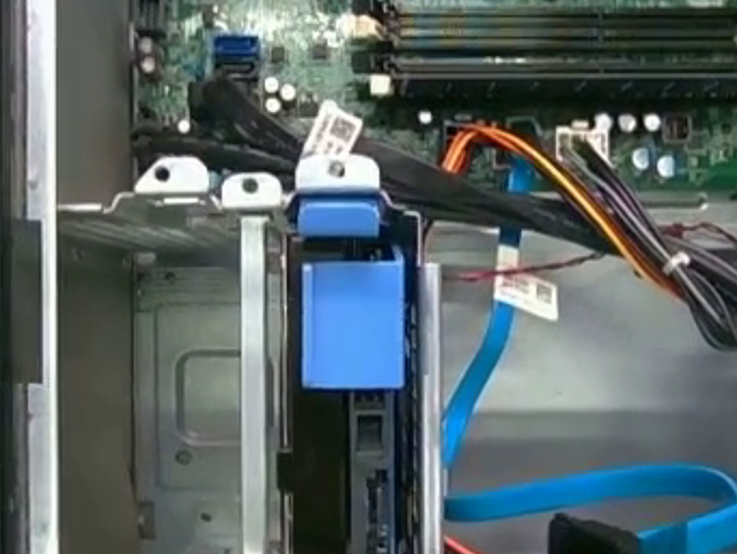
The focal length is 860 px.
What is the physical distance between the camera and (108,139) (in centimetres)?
28.1

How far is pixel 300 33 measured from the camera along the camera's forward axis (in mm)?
321

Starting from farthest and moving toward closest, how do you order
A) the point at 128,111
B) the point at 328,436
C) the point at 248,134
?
the point at 128,111 > the point at 248,134 > the point at 328,436

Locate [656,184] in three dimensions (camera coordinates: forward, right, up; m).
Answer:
(0.325, 0.109, 0.035)

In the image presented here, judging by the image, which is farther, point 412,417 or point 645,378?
point 645,378

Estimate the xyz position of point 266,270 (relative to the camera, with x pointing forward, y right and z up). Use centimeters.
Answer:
(18.3, -2.2, 0.1)

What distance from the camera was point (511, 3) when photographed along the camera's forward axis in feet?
1.06

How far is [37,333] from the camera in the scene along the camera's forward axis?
0.544 ft

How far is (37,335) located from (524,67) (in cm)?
21.1

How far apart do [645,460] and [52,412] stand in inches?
9.74

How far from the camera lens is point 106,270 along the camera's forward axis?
0.939 ft

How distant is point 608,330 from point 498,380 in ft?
0.16

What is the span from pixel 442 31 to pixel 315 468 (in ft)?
0.63

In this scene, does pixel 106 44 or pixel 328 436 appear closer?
pixel 328 436

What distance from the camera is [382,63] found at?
0.31m

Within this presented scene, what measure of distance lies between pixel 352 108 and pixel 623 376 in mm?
149

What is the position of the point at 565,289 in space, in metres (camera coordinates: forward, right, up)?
(0.340, 0.078, -0.005)

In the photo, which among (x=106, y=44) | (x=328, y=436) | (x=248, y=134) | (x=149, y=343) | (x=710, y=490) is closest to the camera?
(x=328, y=436)

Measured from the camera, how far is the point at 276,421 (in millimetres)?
186

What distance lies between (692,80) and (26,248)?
0.23 meters

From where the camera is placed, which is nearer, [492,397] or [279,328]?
[279,328]

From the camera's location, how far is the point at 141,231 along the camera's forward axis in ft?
0.78

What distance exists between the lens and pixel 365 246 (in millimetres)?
188
